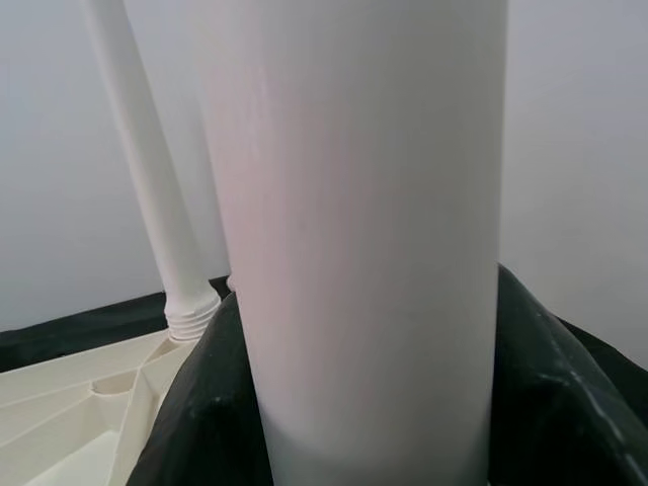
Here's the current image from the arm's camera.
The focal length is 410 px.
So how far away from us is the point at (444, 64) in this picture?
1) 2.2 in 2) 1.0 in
1) 2.2 in
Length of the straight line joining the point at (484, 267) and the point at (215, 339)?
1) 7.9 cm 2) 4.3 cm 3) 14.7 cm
2) 4.3 cm
